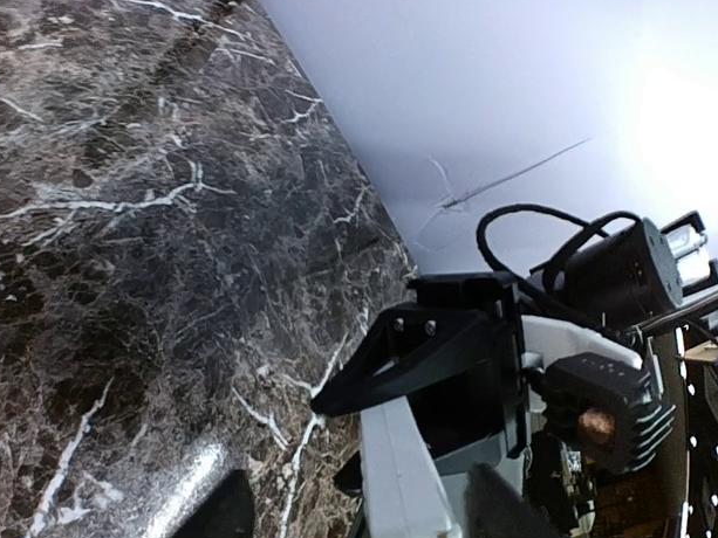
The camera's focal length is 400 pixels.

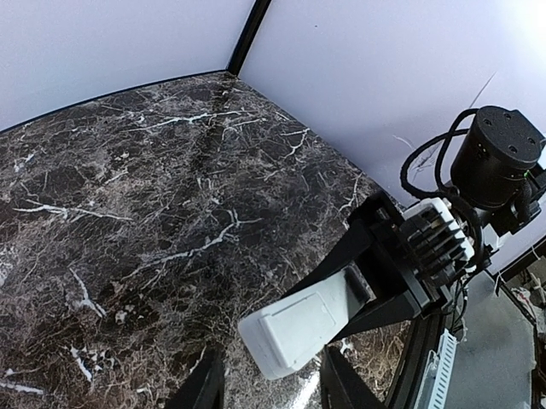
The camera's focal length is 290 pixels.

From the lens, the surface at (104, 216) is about 34.2 centimetres away.
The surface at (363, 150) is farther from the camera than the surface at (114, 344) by 48.2 centimetres.
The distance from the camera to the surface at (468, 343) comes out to 44.9 centimetres.
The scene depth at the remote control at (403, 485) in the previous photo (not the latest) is 9.6 centimetres.
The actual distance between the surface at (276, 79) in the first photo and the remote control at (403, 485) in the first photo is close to 56.9 centimetres.
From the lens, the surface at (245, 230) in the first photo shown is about 36.4 centimetres away.
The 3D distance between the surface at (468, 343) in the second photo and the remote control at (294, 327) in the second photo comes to 55.0 centimetres.
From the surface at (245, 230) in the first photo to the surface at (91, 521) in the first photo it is 27.5 centimetres.
